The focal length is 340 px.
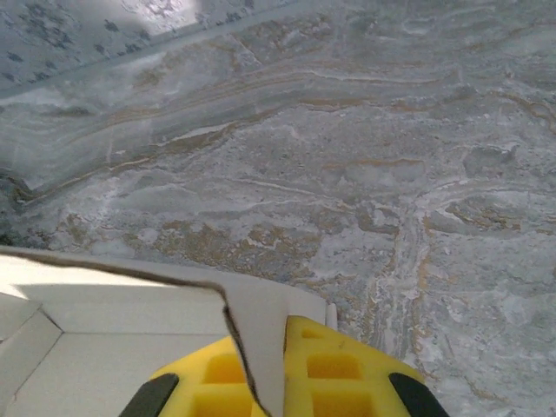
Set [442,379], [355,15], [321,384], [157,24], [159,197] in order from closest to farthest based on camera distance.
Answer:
[321,384] < [442,379] < [159,197] < [355,15] < [157,24]

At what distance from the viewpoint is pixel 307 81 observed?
0.277m

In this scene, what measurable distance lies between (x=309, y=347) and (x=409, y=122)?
0.210 metres

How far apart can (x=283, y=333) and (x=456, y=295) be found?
0.497 feet

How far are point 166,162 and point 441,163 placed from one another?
0.208 meters

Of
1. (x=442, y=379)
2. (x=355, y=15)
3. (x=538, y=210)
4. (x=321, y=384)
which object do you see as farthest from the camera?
(x=355, y=15)

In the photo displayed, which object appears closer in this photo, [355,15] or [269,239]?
[269,239]

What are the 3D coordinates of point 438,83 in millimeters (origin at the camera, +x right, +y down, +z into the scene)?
(118, -92, 249)

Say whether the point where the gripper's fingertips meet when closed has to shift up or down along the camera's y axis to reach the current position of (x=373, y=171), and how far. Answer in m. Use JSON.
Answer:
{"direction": "up", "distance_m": 0.061}

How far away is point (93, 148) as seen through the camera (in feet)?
0.993

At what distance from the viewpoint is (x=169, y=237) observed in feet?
0.821

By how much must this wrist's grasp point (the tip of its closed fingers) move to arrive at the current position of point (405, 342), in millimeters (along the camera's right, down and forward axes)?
(70, 40, 97)

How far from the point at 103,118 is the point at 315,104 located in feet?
0.652

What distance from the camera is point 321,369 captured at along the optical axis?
0.240ft

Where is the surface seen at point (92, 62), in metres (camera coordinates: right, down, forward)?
(-0.199, -0.157, 0.358)

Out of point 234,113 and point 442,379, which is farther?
point 234,113

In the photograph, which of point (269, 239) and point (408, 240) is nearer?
point (408, 240)

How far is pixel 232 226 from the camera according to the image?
9.54 inches

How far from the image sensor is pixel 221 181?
0.849 ft

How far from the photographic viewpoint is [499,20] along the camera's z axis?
25.8 centimetres

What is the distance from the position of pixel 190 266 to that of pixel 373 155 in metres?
0.150

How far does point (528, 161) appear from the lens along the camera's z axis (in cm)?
21.3

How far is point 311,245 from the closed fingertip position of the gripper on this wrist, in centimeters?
13.3

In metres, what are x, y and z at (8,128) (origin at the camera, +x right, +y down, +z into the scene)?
(-0.276, -0.082, 0.342)

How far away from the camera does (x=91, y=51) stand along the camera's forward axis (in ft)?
1.197

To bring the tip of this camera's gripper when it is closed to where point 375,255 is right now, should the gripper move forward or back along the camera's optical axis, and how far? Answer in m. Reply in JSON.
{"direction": "forward", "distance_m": 0.119}

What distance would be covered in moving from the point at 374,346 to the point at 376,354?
0.135 m
